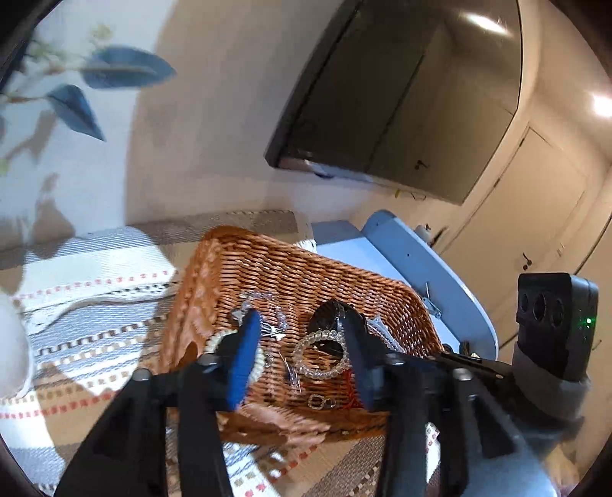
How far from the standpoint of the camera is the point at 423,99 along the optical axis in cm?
17.6

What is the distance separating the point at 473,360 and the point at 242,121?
0.313m

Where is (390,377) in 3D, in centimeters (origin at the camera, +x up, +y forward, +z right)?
(-4.1, 6.7, 2.9)

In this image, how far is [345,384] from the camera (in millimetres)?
208

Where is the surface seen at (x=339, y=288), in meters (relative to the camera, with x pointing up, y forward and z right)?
(-0.042, 0.282, 0.044)

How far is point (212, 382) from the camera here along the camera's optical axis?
6.7 centimetres

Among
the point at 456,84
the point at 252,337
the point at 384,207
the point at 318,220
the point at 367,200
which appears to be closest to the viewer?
the point at 252,337

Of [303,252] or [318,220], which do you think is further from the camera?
[318,220]

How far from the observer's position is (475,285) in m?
1.912

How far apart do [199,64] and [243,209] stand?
20.1 centimetres

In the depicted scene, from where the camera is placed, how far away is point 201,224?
0.264m

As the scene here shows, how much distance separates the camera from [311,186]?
1.187ft

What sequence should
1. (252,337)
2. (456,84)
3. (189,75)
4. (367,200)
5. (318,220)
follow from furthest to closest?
(367,200) > (318,220) > (456,84) > (189,75) > (252,337)

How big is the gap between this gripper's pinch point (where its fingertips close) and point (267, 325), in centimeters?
10.2

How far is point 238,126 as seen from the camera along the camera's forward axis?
8.37 inches

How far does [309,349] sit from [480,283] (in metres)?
2.421

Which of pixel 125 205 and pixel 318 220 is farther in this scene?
pixel 318 220

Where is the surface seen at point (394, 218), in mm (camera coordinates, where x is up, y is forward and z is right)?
(73, 457, 187)

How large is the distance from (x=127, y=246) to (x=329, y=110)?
0.723 ft

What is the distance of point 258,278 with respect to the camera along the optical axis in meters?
0.255

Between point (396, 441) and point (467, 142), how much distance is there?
512 mm

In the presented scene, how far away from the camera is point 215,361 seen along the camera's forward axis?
0.078 m

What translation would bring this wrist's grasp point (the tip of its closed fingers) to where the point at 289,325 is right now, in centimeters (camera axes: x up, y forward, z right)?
(-3.9, 10.5, -1.4)

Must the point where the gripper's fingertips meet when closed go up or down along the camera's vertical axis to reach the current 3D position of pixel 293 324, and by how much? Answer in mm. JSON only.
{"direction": "down", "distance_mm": 39}

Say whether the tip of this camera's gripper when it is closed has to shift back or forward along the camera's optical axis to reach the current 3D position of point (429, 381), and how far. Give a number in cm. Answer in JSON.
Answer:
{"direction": "back", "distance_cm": 6.9}

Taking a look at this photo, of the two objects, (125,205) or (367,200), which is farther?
(367,200)

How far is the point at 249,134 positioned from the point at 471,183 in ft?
2.588
